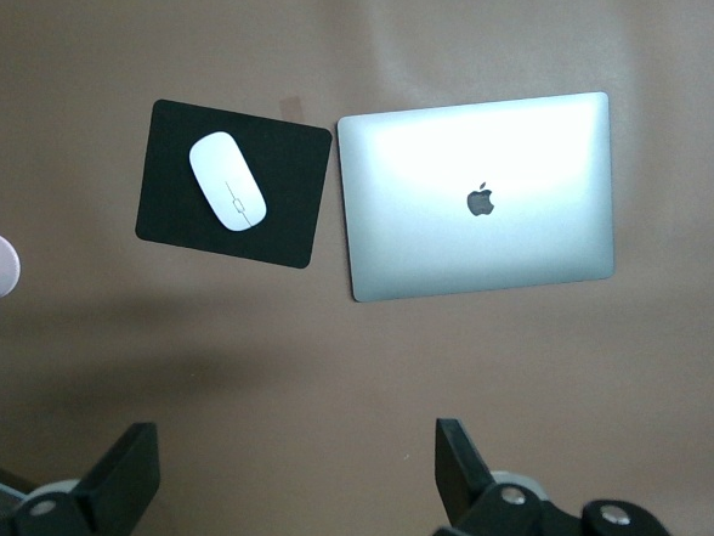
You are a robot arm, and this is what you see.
How far must I push the gripper forward so the fingertips line up with the silver-grey laptop? Roughly is fine.
38 cm from the fingertips.

I need to line up with the silver-grey laptop. How far sideways? Roughly is fine.
About 17 cm to the right, I think.

Am I supposed to move up or down in my camera frame to point at the silver-grey laptop?
Move up in the image.

